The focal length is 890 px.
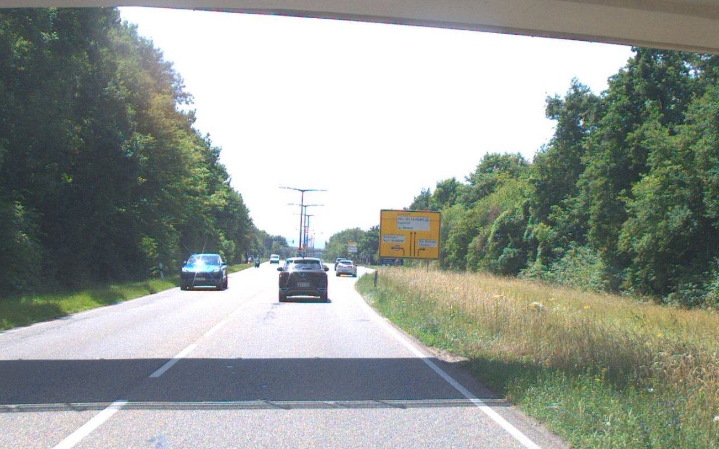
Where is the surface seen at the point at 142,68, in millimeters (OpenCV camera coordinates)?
(-13301, -9110, 54530)

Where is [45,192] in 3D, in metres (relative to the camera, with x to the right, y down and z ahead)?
(-11.91, -1.15, 33.45)

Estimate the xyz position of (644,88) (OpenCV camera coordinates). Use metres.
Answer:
(15.38, -6.98, 48.96)

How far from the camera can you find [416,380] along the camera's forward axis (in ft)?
36.8

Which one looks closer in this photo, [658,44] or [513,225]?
[658,44]

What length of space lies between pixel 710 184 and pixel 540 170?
118 feet

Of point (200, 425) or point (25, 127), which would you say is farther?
point (25, 127)

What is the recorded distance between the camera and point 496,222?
256 ft

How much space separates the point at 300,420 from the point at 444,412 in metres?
1.51

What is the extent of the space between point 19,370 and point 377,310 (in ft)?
54.1

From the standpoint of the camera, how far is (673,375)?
31.8 ft

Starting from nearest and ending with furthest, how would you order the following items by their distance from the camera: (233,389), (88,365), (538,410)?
(538,410), (233,389), (88,365)

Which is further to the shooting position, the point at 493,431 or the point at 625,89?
the point at 625,89

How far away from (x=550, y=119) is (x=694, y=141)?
102 feet

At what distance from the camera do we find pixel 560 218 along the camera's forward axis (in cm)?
6863

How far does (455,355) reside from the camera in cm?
1491

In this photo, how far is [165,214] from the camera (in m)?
60.7

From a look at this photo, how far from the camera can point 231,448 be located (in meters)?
7.11

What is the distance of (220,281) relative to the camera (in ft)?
137

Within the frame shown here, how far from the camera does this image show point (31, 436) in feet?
24.0

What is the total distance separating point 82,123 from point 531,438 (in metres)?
33.8

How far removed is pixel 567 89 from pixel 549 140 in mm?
3986

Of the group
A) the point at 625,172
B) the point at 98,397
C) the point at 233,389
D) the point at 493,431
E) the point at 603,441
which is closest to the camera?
the point at 603,441
